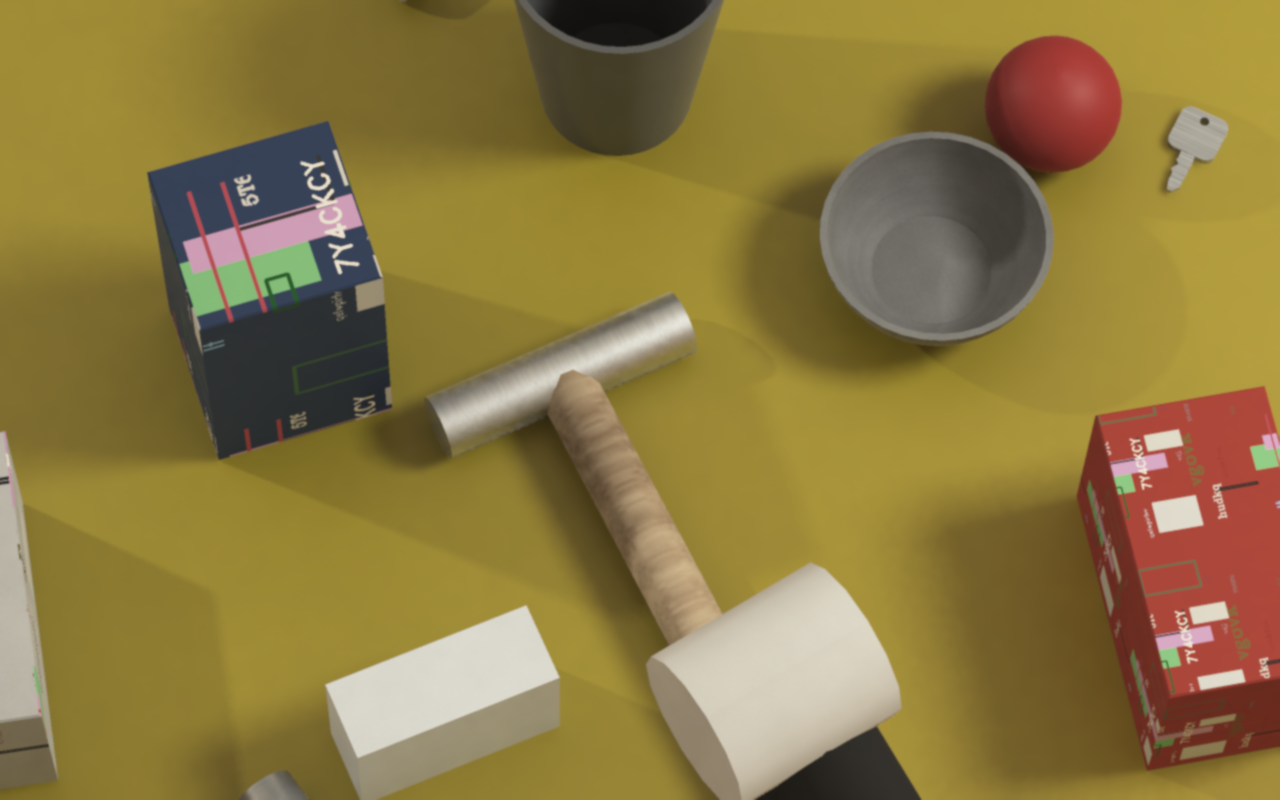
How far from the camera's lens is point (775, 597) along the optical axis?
152.4 cm

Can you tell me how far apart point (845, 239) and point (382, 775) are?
0.301 m

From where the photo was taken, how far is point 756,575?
1.981 meters

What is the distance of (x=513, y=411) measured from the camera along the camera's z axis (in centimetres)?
198.6

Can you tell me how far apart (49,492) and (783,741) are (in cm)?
56.3

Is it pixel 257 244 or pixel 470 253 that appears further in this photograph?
pixel 470 253

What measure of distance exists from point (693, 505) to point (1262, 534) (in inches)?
9.29

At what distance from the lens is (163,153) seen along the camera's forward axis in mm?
2058

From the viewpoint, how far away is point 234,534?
1.985 metres

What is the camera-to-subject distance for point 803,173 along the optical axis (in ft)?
6.752

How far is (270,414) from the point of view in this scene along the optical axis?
1.975m

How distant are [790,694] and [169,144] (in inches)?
24.96

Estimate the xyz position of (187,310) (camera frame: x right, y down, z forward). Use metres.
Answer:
(-0.176, -0.035, 1.920)

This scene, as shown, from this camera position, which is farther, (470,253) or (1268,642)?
(470,253)

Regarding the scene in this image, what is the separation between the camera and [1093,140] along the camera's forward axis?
2023 mm

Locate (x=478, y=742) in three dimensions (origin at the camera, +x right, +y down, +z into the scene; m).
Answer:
(-0.063, 0.134, 1.930)
